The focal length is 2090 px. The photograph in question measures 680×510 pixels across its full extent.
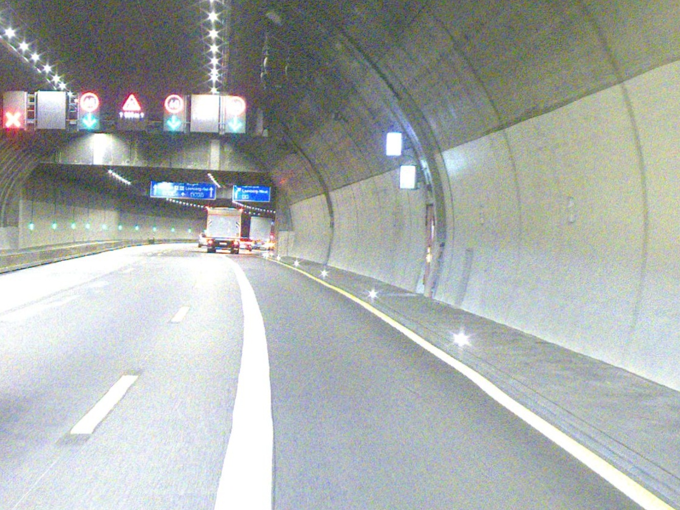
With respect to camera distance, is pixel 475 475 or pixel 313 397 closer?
pixel 475 475

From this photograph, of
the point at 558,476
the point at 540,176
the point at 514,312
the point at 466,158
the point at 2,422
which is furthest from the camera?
the point at 466,158

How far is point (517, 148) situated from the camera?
108 feet

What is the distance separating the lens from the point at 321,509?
11430 millimetres

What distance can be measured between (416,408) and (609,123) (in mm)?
7248

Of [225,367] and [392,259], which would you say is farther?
[392,259]

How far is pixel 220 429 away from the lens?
1580 centimetres

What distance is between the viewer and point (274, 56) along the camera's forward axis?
213ft

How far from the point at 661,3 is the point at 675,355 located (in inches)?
137

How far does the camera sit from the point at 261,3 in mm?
52376

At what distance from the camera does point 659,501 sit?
39.4 ft

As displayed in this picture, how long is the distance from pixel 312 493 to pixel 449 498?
0.78 m

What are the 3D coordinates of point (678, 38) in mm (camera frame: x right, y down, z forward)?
(3084, -1961, 19141)

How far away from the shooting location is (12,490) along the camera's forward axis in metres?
11.9

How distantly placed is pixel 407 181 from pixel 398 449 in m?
42.7

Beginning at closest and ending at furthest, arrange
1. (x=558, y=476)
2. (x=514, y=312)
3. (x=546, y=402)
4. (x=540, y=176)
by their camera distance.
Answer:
(x=558, y=476)
(x=546, y=402)
(x=540, y=176)
(x=514, y=312)

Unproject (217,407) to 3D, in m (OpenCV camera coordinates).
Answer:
(-1.04, 1.29, 17.72)

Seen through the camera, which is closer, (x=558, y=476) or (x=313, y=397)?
(x=558, y=476)

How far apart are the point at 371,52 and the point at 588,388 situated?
2622 cm

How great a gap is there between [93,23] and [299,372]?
4821 centimetres

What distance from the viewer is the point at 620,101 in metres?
23.2

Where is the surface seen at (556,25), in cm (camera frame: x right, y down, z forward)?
(257, -271, 2486)

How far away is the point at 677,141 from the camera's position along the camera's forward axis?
67.9 feet
